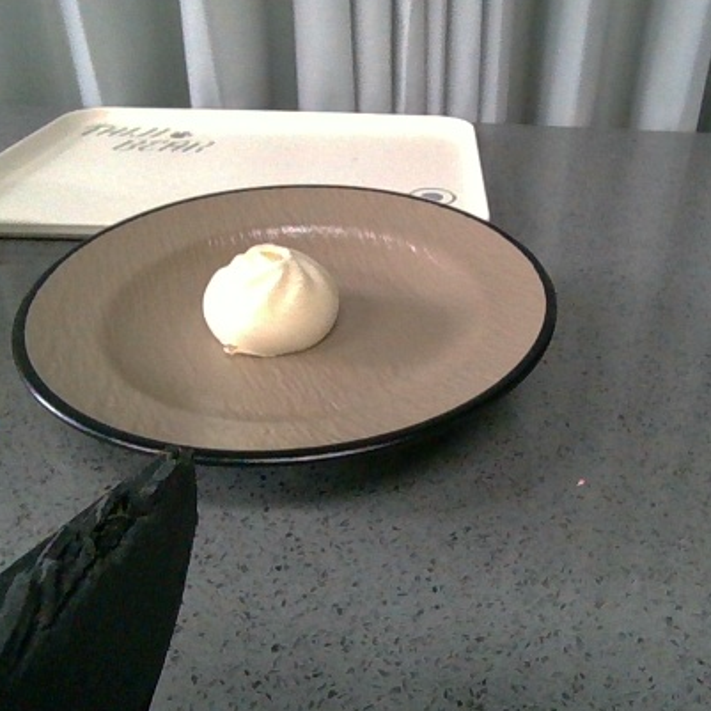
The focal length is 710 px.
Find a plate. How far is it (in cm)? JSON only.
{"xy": [447, 304], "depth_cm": 33.1}
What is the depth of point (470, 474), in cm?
27.3
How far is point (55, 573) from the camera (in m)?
0.07
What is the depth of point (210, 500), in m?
0.26
